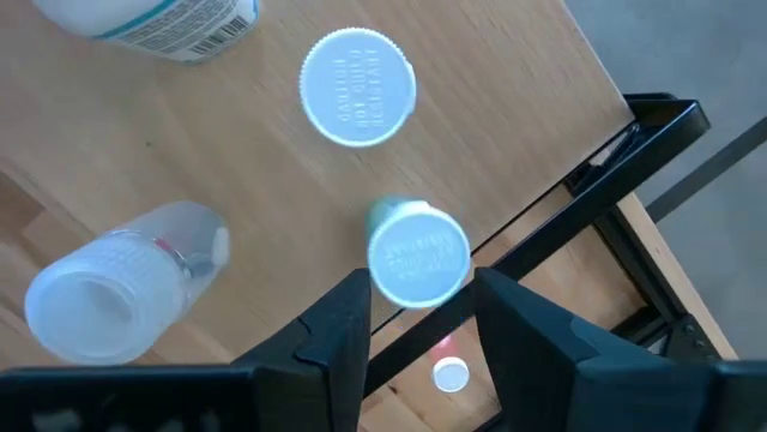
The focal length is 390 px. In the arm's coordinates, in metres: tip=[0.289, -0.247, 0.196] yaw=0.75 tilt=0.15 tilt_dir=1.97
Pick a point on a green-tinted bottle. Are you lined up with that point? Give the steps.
Green-tinted bottle: at (418, 255)
Where the gripper would land: (428, 283)
Error right in the image ≈ -0.004 m
Error up in the image ≈ 0.010 m
Image right, in the arm's axes = (cos(yaw), sin(yaw)) = (cos(0.75), sin(0.75)) = (0.732, 0.682)
Image up, in the arm's axes = (-sin(yaw), cos(yaw)) = (-0.682, 0.732)
Move = error right × image right + error up × image up = -0.004 × (0.732, 0.682) + 0.010 × (-0.682, 0.732) = (-0.010, 0.005) m
Goal = tip + move = (0.289, -0.247) + (-0.010, 0.005) = (0.279, -0.242) m
Distance to move = √((-0.010)² + 0.005²) = 0.011 m
Lined up (within 0.02 m)? 0.011 < 0.02, so yes
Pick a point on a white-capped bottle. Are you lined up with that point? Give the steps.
White-capped bottle: at (356, 87)
Where the gripper would land: (428, 283)
Error right in the image ≈ -0.019 m
Error up in the image ≈ 0.051 m
Image right, in the arm's axes = (cos(yaw), sin(yaw)) = (cos(0.75), sin(0.75)) = (0.732, 0.682)
Image up, in the arm's axes = (-sin(yaw), cos(yaw)) = (-0.682, 0.732)
Move = error right × image right + error up × image up = -0.019 × (0.732, 0.682) + 0.051 × (-0.682, 0.732) = (-0.049, 0.024) m
Goal = tip + move = (0.289, -0.247) + (-0.049, 0.024) = (0.240, -0.223) m
Distance to move = √((-0.049)² + 0.024²) = 0.055 m
Lined up (within 0.02 m)? 0.055 ≥ 0.02, so no
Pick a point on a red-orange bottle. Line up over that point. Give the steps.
Red-orange bottle: at (452, 375)
Where the gripper would land: (428, 283)
Error right in the image ≈ 0.044 m
Error up in the image ≈ -0.135 m
Image right, in the arm's axes = (cos(yaw), sin(yaw)) = (cos(0.75), sin(0.75)) = (0.732, 0.682)
Image up, in the arm's axes = (-sin(yaw), cos(yaw)) = (-0.682, 0.732)
Move = error right × image right + error up × image up = 0.044 × (0.732, 0.682) + (-0.135) × (-0.682, 0.732) = (0.124, -0.069) m
Goal = tip + move = (0.289, -0.247) + (0.124, -0.069) = (0.413, -0.316) m
Distance to move = √(0.124² + (-0.069)²) = 0.142 m
Lined up before the move (within 0.02 m)? 0.142 ≥ 0.02, so no
